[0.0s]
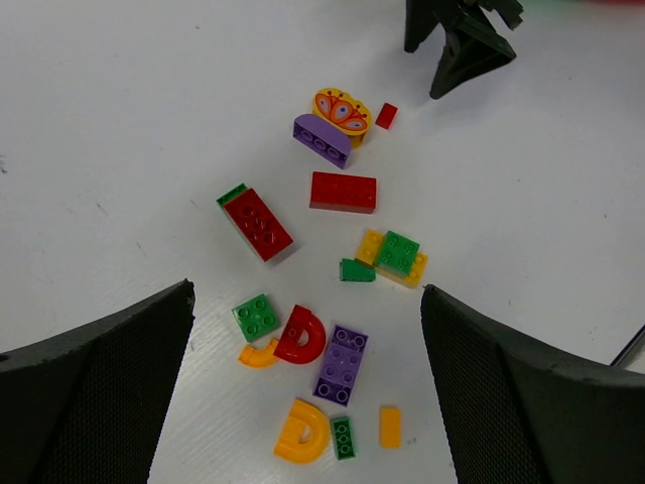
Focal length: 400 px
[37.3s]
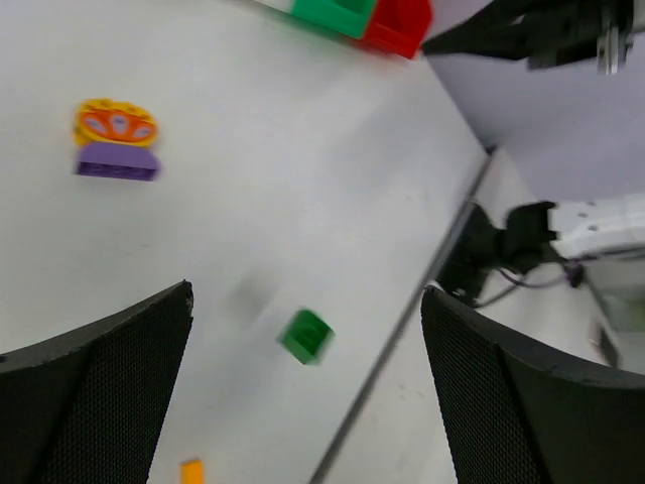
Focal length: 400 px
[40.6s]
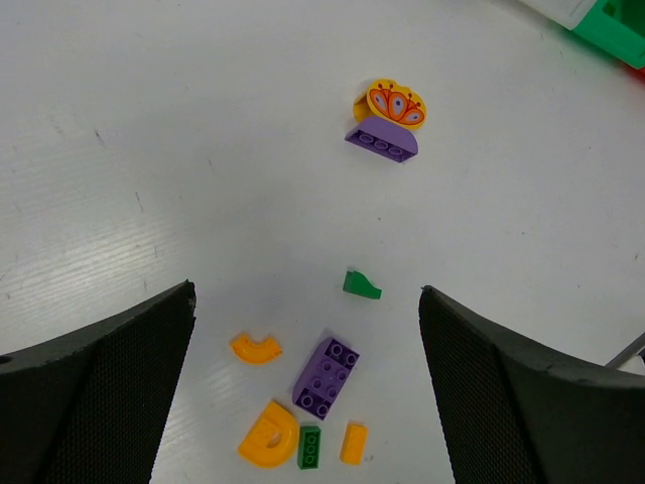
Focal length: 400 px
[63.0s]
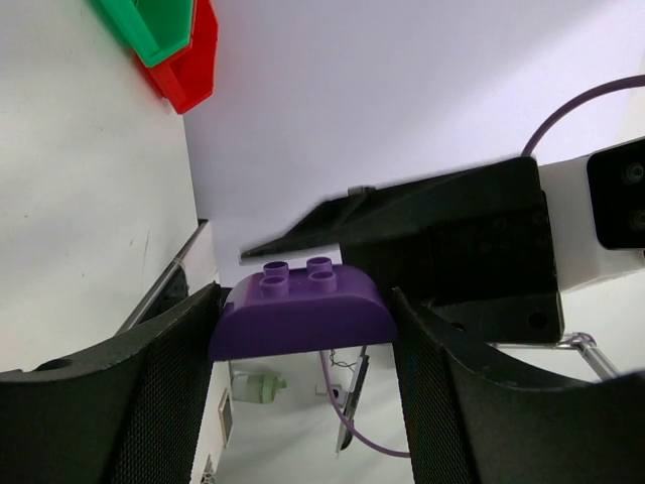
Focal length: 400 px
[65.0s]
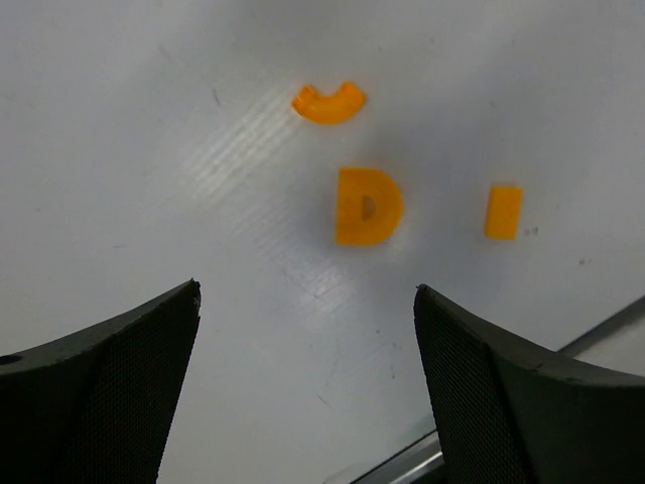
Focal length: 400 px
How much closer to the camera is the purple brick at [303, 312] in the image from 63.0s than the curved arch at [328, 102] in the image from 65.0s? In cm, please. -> 9.9
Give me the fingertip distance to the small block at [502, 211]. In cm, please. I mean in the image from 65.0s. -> 15.0
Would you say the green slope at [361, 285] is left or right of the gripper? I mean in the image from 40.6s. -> right
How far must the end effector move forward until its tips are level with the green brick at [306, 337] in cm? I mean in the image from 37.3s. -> 6.0
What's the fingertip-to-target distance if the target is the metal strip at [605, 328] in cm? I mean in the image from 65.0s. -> 23.0
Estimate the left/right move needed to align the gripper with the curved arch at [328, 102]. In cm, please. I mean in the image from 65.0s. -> right 0.9
